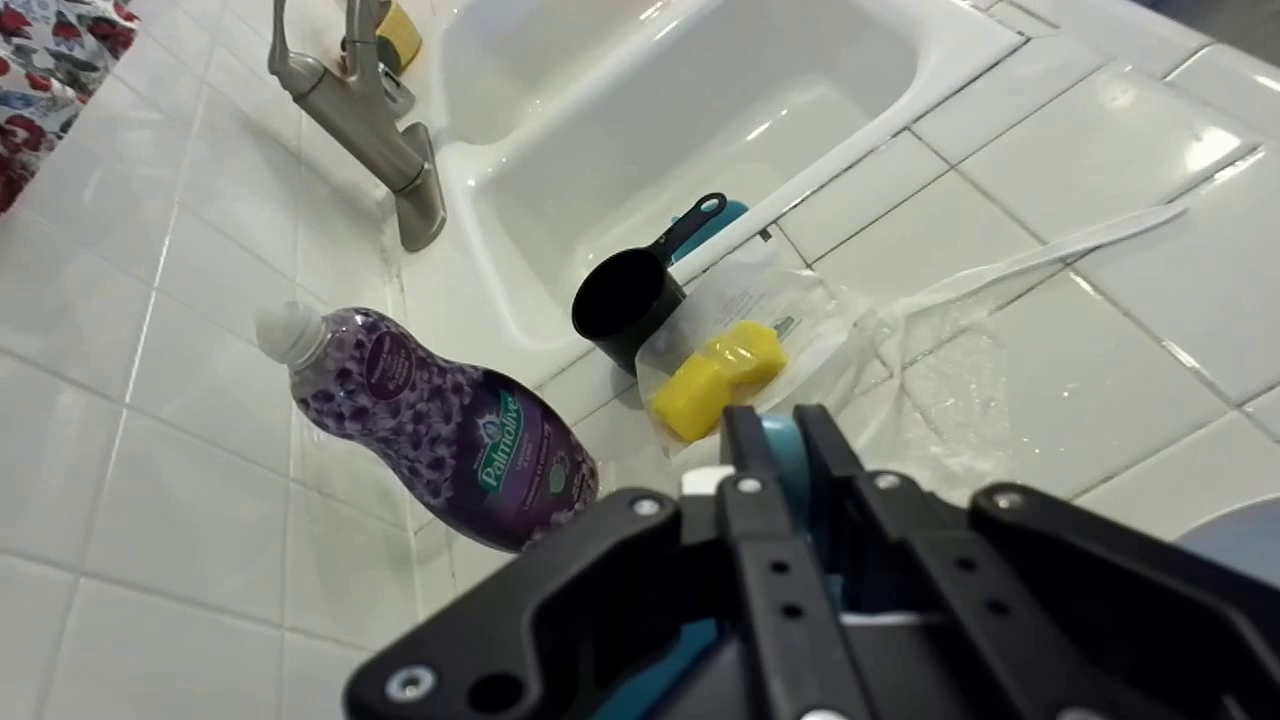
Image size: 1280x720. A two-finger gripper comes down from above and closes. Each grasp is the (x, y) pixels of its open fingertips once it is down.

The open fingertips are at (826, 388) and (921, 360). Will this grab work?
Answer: No

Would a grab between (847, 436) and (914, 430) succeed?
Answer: Yes

